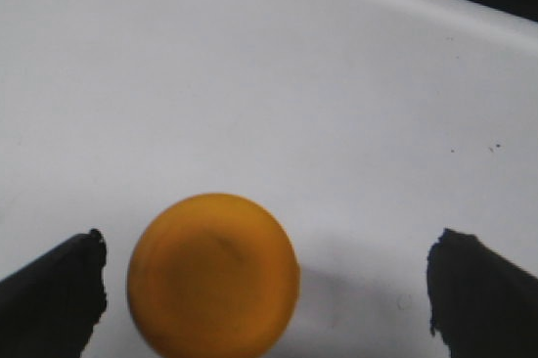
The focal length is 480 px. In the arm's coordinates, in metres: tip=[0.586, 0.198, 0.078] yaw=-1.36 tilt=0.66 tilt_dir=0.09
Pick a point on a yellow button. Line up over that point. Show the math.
Yellow button: at (213, 274)
Where the gripper would land: (270, 294)
Error right in the image ≈ -0.013 m
Error up in the image ≈ 0.004 m
Image right, in the arm's axes = (cos(yaw), sin(yaw)) = (cos(-1.36), sin(-1.36)) = (0.209, -0.978)
Image up, in the arm's axes = (-sin(yaw), cos(yaw)) = (0.978, 0.209)
Move = error right × image right + error up × image up = -0.013 × (0.209, -0.978) + 0.004 × (0.978, 0.209) = (0.001, 0.014) m
Goal = tip + move = (0.586, 0.198) + (0.001, 0.014) = (0.587, 0.212) m
Length of the move = √(0.001² + 0.014²) = 0.014 m
Already lined up (within 0.02 m)? 0.014 < 0.02, so yes
